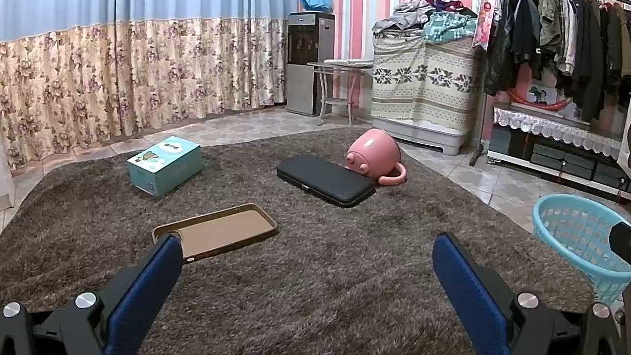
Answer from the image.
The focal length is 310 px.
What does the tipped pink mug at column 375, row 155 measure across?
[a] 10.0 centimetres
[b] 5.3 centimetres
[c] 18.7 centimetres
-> a
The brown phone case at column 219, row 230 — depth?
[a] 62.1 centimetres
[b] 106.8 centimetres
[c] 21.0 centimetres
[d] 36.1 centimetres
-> d
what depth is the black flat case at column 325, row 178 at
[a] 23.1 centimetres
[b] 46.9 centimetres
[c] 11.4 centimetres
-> b
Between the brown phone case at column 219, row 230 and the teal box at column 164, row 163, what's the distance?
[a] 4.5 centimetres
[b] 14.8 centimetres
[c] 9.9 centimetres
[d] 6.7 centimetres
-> b
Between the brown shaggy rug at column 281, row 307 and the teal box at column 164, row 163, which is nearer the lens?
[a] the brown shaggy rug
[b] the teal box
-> a
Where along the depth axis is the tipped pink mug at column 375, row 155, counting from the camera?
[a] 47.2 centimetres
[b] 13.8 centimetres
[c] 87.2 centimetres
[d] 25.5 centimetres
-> a
